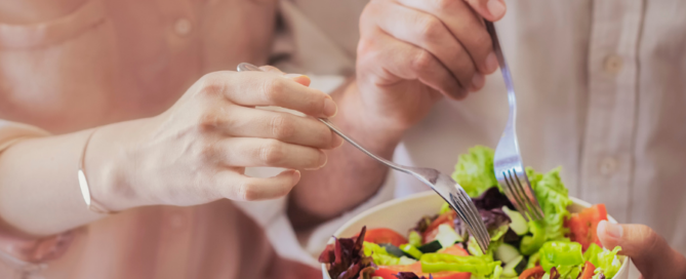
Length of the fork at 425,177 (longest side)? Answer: 18.4cm.
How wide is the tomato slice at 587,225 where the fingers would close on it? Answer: 3.0cm.
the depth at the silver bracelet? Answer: 40.0cm.
